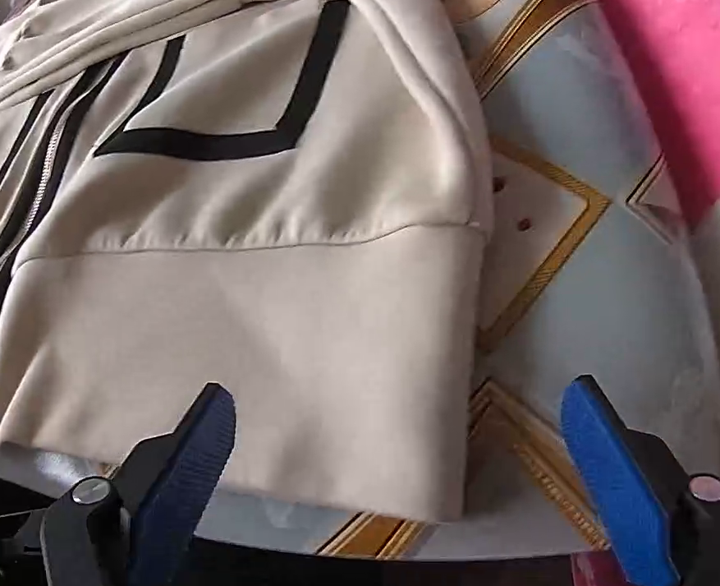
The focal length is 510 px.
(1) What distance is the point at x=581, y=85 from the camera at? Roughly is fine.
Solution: 7 inches
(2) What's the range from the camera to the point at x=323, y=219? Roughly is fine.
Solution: 7 inches
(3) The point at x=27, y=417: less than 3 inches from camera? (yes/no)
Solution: no
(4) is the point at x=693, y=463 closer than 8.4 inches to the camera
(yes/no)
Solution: yes
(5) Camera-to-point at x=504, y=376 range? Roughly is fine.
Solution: 6 inches
